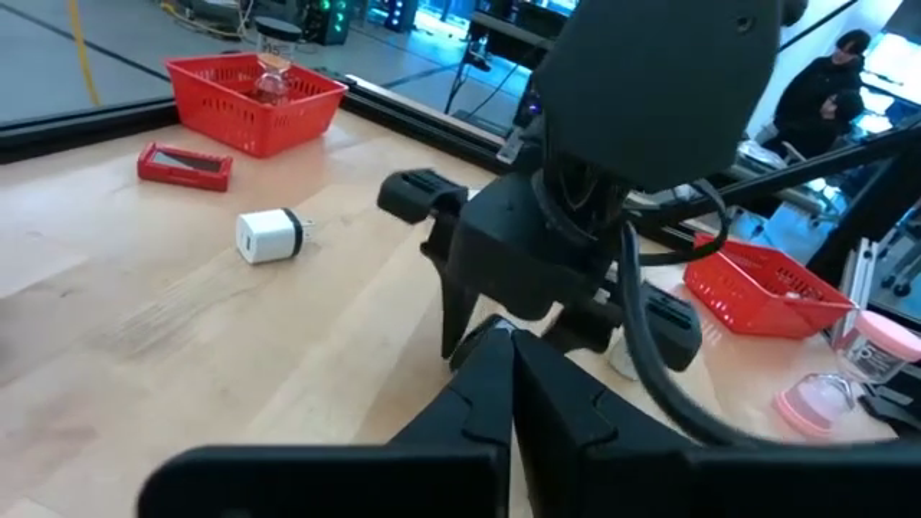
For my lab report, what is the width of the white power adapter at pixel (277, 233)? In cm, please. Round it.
4
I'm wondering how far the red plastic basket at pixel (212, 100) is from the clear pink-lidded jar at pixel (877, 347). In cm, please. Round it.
56
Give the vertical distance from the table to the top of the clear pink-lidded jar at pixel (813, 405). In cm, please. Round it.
4
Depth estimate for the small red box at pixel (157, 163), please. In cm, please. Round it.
35
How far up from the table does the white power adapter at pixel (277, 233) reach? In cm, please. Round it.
3
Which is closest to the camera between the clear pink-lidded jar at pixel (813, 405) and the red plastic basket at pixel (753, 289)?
clear pink-lidded jar
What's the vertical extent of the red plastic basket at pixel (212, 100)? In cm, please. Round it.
5
